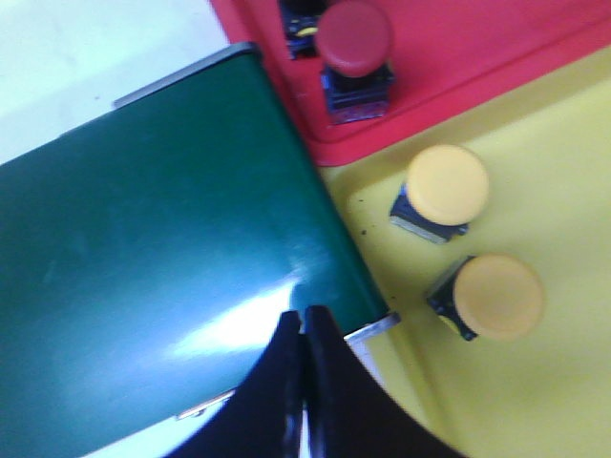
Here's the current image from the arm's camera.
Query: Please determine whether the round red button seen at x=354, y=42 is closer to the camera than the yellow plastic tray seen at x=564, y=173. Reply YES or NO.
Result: YES.
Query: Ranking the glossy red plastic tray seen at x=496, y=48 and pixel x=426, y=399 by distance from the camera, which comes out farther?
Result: Probably the glossy red plastic tray seen at x=496, y=48.
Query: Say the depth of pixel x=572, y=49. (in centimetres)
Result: Looks like 27.3 cm.
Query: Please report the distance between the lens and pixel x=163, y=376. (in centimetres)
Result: Approximately 21.8 cm.
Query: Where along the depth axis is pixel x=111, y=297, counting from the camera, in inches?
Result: 8.9 in, roughly.
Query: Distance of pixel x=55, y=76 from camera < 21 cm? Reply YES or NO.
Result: NO.
